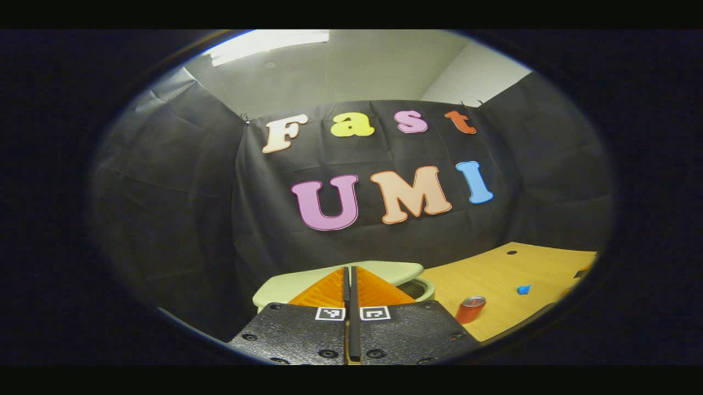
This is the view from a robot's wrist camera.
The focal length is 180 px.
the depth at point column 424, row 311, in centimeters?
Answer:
~6.2 cm
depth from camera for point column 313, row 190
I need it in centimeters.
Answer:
~81.8 cm
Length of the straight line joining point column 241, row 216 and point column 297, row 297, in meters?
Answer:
~0.870 m
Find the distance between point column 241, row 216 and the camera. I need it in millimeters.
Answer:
~768 mm
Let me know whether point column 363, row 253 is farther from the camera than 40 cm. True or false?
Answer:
True
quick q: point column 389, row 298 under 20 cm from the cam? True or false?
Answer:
True
